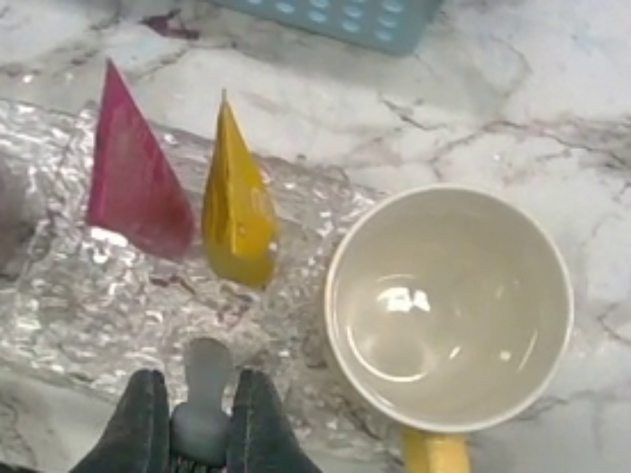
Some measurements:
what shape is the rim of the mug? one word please round
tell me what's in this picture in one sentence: a gripper is over a marbled surface with a shiny clear sheet on it, near a pink pointed object, a yellow pointed object, a mug, and part of a blue item with holes.
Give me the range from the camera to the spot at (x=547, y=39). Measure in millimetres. 426 millimetres
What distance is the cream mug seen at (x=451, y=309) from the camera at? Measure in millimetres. 382 millimetres
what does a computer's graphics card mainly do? renders images for the display
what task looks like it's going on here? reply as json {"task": "tabletop manipulation with a gripper", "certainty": "low"}
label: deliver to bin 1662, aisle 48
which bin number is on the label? bin 1662
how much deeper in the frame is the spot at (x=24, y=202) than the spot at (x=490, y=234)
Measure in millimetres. 82 millimetres
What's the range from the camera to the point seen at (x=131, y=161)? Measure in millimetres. 271 millimetres
